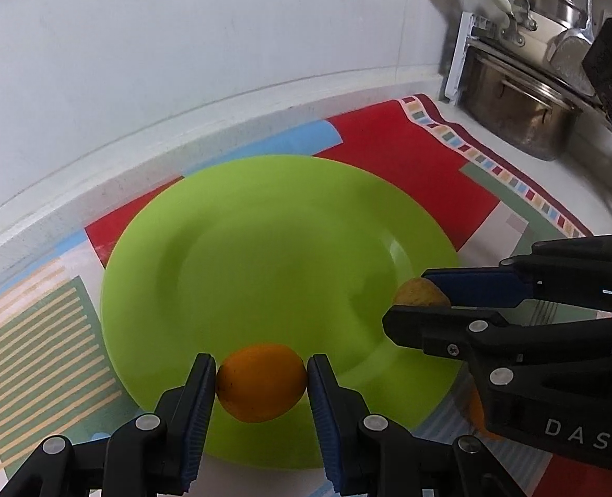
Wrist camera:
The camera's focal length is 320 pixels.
From where the picture was taken, the point at (x=281, y=277) is about 19 cm away.
The distance from the point at (x=281, y=277) to the point at (x=411, y=185) is 15 cm.
The image puts the point at (x=139, y=188) at a depth of 21 cm.
The point at (x=52, y=104) lies at roughly 14 cm from the camera.
Seen from the camera, the point at (x=46, y=264) lies at a depth of 17 cm.
The depth of the point at (x=55, y=248) is 17 cm.
